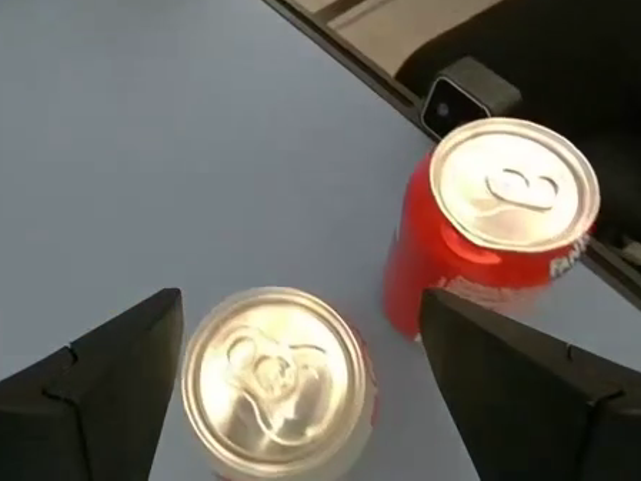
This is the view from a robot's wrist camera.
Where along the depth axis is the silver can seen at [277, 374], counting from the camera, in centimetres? 13.8 centimeters
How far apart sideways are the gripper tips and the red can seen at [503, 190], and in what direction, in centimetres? Right: 7.6 centimeters
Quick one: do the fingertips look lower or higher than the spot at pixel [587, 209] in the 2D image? Lower
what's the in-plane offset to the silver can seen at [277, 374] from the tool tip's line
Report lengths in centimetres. Left: 0.5 centimeters, then down: 3.3 centimeters
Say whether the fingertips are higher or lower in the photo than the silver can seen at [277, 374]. Higher
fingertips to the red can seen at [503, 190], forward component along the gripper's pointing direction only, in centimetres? 6.1 centimeters
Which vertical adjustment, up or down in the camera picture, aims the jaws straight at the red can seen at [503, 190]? Up
